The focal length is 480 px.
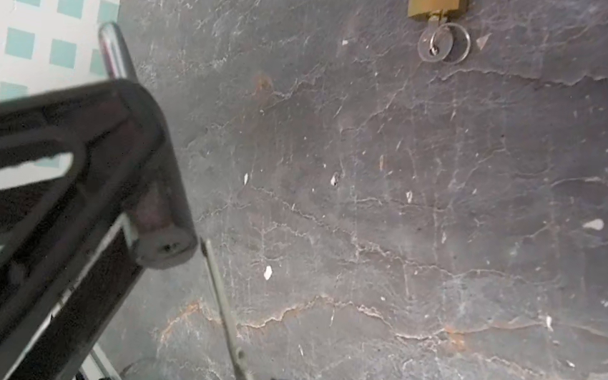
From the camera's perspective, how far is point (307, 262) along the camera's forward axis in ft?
0.874

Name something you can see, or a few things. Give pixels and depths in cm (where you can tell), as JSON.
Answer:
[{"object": "black padlock", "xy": [154, 210], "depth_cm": 8.7}, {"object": "thin silver key", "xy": [230, 324]}]

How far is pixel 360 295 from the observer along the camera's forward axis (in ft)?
0.785

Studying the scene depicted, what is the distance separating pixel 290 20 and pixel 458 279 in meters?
0.172

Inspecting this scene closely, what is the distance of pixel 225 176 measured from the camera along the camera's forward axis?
334mm

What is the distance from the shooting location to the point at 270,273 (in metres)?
0.291

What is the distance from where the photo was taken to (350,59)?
251 mm

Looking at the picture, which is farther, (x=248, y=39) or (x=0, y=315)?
(x=248, y=39)

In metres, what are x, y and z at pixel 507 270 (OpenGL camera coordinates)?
(0.073, -0.027, -0.188)

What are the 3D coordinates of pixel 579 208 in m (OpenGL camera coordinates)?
(0.091, -0.005, -0.171)

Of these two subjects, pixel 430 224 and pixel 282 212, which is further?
pixel 282 212

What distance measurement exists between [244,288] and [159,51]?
23.7cm

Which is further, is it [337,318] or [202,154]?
[202,154]

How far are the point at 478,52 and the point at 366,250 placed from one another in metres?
0.097

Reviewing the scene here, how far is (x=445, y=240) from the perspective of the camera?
0.207 meters

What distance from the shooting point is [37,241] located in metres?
0.075

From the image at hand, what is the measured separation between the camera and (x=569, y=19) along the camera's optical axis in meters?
0.176

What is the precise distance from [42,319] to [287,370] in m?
0.213
